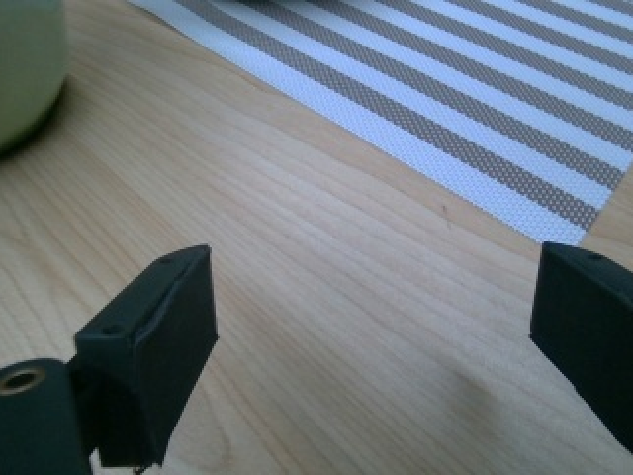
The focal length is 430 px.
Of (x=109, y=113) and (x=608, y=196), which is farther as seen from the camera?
(x=109, y=113)

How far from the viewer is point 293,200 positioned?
0.154 meters

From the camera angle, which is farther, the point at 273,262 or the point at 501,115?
the point at 501,115

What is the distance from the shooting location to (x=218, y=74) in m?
0.195

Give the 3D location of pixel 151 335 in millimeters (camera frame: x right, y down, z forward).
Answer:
(-25, 15, 67)

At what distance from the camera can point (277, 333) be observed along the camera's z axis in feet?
0.419

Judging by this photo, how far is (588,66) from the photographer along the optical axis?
0.185 metres

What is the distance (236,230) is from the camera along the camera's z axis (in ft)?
0.488

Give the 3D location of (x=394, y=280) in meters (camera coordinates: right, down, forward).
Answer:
(0.025, 0.013, 0.135)

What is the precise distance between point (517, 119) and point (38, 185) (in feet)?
0.614

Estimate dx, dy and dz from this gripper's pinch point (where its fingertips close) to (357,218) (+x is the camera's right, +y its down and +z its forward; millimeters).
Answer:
(0, -13, 36)

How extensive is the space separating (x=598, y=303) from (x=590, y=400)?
19mm

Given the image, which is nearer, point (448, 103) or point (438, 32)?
point (448, 103)

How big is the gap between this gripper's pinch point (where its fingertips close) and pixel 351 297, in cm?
2.4

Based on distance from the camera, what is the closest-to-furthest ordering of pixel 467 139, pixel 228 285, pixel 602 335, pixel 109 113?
pixel 602 335 < pixel 228 285 < pixel 467 139 < pixel 109 113

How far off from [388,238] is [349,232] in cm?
1.3

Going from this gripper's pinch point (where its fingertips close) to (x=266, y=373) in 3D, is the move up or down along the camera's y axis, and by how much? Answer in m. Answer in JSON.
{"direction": "down", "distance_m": 0.032}

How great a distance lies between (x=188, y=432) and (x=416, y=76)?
6.39 inches

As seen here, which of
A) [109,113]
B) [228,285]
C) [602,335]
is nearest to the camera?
[602,335]

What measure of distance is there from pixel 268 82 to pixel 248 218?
0.241 ft

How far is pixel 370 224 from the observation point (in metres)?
0.147

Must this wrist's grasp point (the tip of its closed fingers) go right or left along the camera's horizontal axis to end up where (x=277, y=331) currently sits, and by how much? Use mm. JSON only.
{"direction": "left", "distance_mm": 26}

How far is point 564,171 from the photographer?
0.154 metres

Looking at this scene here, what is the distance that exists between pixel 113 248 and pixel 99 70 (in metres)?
0.102

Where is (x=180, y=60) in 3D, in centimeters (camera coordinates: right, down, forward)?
(-6.3, -8.3, 20.3)

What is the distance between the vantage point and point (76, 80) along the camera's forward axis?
7.83 inches

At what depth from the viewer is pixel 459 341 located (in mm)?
123
